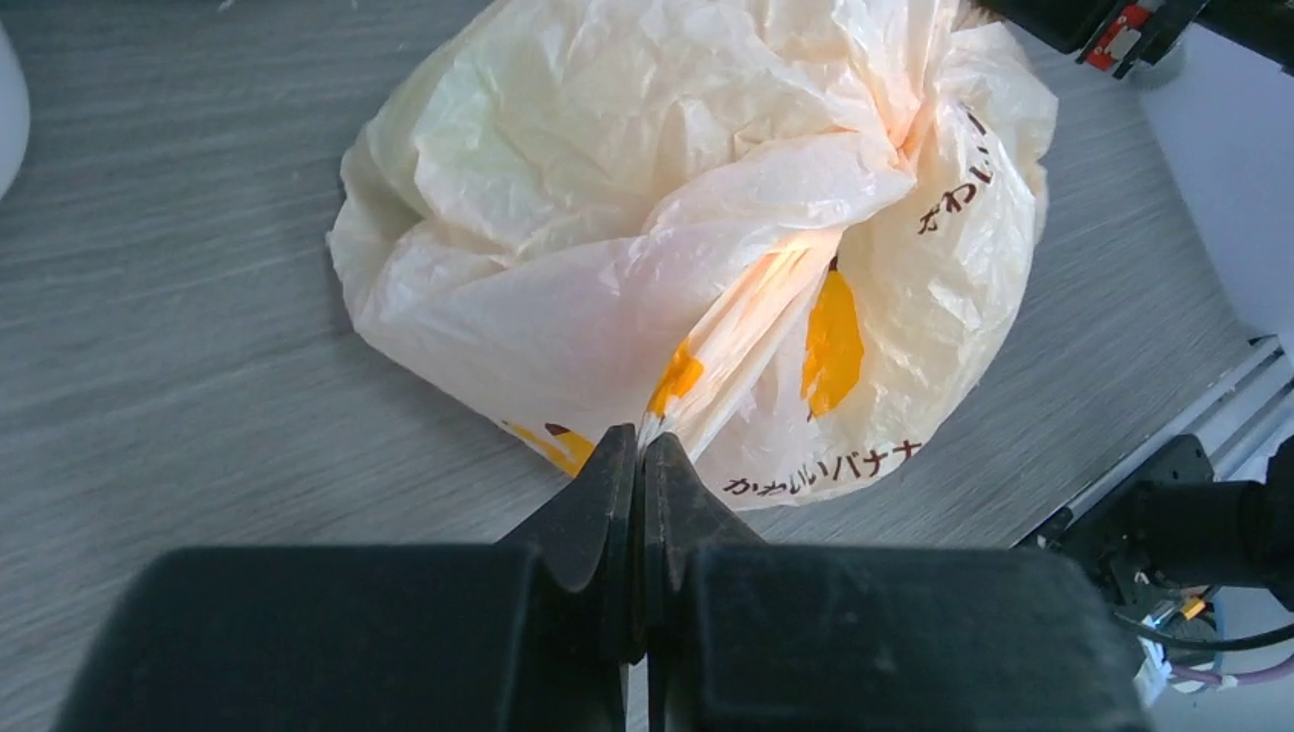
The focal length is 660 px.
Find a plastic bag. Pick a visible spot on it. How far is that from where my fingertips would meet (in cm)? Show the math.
Where the fingertips would meet: at (632, 449), depth ≈ 14.9 cm
Plastic bag: at (688, 227), depth ≈ 16.9 cm
Ahead = object depth − fingertip depth = 16.9 − 14.9 = 2.0 cm
Right of the fingertips ≈ 1.4 cm
Down from the fingertips ≈ -5.4 cm
Total distance = √(ahead² + right² + down²) = √(2.0² + 1.4² + (-5.4)²) = 5.9 cm
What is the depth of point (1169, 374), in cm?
50.4
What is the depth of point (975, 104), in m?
0.213
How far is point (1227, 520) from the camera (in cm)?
38.3
